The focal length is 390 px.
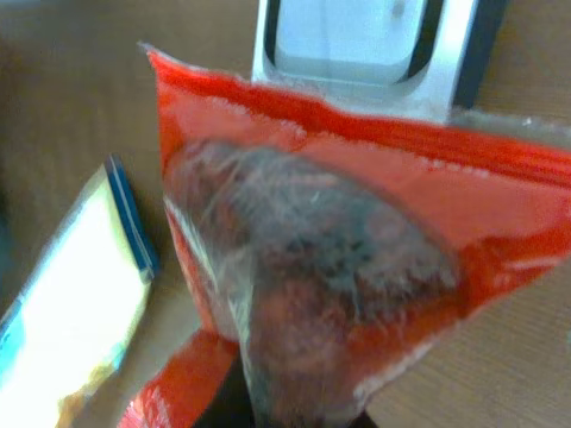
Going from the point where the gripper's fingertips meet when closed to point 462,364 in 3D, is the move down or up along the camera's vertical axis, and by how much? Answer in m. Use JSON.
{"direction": "down", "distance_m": 0.032}

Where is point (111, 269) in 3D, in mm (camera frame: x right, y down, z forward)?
(-120, 38, 264)

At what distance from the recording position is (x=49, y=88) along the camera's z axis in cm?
44.8

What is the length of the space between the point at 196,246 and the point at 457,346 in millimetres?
123

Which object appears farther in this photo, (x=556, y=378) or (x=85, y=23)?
(x=85, y=23)

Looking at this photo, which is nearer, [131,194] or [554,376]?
[554,376]

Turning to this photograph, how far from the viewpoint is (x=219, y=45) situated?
0.298m

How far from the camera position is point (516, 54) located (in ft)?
0.595

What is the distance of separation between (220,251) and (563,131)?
0.154 metres

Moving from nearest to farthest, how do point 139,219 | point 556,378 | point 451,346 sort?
point 556,378, point 451,346, point 139,219

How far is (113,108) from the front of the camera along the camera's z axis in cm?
36.5

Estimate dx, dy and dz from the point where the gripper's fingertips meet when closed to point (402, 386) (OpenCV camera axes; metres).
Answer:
(0.056, 0.047, 0.087)

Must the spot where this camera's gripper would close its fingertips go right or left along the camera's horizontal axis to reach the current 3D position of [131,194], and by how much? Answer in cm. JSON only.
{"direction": "left", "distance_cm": 12.9}

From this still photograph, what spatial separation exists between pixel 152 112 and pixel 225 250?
0.769 ft

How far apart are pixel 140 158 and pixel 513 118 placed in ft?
0.896

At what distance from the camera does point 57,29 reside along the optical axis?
46.6cm

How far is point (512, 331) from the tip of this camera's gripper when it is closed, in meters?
0.119

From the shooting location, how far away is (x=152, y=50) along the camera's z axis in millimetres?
346

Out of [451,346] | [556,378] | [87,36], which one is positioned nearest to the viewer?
[556,378]

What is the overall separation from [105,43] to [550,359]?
44.7cm

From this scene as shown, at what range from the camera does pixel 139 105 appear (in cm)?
34.2

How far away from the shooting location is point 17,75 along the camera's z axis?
1.670 feet

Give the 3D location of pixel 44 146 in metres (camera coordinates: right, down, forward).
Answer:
(-0.269, -0.075, 0.428)

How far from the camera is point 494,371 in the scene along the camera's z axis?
0.537 ft

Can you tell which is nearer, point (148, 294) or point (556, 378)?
point (556, 378)

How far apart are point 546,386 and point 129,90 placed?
14.53 inches

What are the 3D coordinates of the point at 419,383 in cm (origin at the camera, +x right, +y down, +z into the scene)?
(6.2, 7.9, 17.9)
